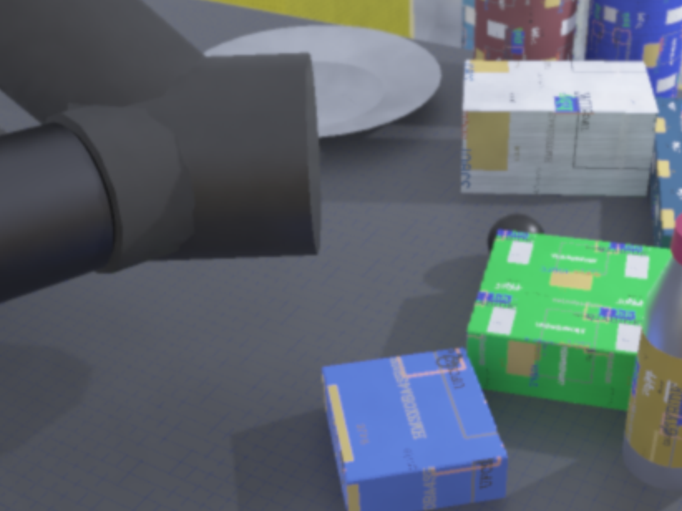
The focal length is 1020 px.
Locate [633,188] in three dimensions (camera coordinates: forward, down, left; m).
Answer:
(0.692, -0.046, -0.199)

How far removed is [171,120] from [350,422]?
0.164 m

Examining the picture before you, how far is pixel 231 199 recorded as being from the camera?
1.572 feet

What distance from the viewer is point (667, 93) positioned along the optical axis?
77.4 cm

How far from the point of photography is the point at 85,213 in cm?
44.9

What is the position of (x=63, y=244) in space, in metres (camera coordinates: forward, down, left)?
(0.447, -0.005, 0.120)

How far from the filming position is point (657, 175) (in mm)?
658

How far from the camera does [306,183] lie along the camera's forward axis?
18.72 inches

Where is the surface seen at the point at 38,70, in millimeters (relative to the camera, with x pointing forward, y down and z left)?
(478, -85, 139)

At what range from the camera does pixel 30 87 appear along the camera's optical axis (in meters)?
0.485

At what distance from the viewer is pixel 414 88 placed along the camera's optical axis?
824 millimetres

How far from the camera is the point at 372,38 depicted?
0.906 meters

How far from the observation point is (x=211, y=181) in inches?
18.75

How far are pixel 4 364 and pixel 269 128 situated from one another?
0.225 meters
